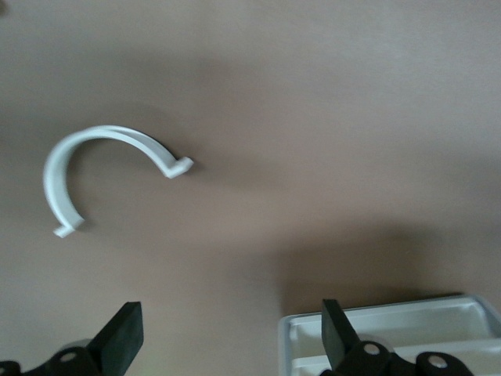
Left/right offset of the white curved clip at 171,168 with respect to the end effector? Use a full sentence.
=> The lateral move that lines the hand up with the white curved clip at 171,168 is 8.2 cm left.
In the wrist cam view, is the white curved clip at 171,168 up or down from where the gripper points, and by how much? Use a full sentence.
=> In the tool frame, the up-or-down offset from the tool line to the white curved clip at 171,168 is 7.3 cm up.
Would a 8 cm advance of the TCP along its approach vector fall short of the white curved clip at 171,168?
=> yes
